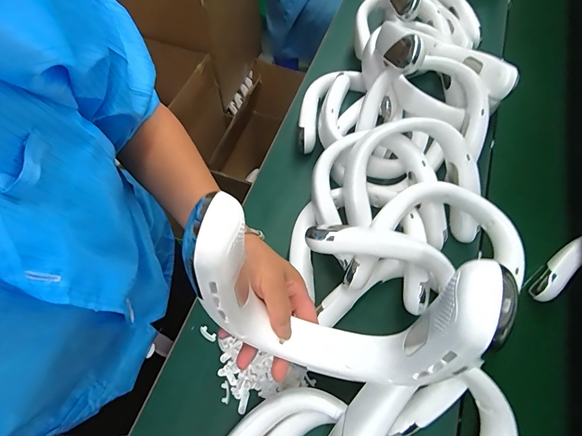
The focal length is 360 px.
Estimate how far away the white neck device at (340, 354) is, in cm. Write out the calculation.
Endpoints: (184, 264), (500, 342)
True size ≈ 24.9 cm
Size in pixels = sqrt((500 - 184)^2 + (342 - 264)^2) = 325 px
Distance from the camera = focal length * true size / size in pixels = 360 * 24.9 / 325 = 27.6 cm
